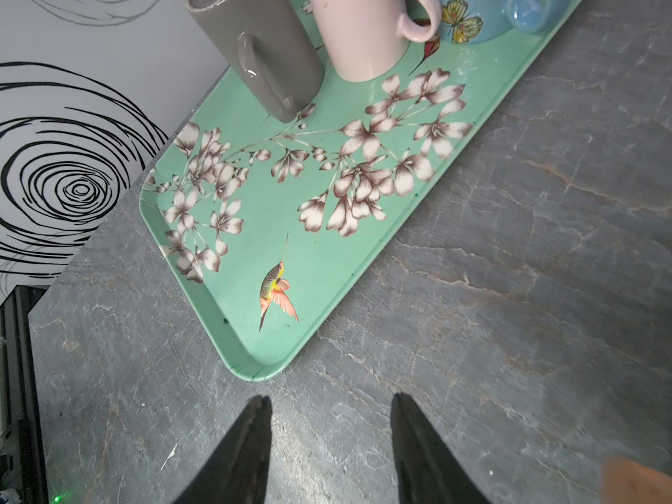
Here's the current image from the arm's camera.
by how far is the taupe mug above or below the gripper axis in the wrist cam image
0.115 metres up
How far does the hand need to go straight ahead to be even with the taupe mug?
approx. 0.233 metres
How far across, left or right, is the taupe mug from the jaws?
0.060 metres to the left
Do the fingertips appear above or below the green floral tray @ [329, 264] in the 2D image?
below
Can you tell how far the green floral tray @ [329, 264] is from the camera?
approx. 0.244 metres
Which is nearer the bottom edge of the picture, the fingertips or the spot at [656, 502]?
the spot at [656, 502]
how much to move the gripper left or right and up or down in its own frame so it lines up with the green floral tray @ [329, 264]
0.001 metres to the right, 0.037 metres down
